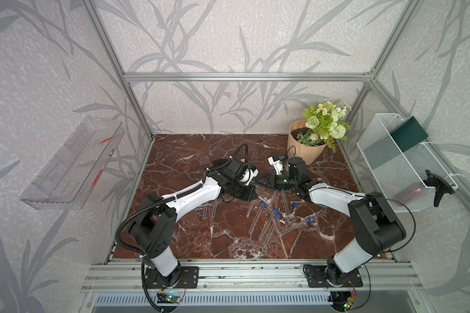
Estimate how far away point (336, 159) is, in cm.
112.1
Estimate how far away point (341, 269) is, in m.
0.63
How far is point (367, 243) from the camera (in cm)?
47.0
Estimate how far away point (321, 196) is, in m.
0.62
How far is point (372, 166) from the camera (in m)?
0.82
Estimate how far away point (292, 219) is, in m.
0.90
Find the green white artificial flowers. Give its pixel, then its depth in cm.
(322, 130), 88.2 cm
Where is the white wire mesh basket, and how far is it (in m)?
(379, 150), 0.992 m
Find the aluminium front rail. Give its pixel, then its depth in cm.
(268, 276), 76.6 cm
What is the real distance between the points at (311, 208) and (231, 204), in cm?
36.9
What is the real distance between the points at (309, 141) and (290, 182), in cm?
29.4
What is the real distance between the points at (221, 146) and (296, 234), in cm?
61.4
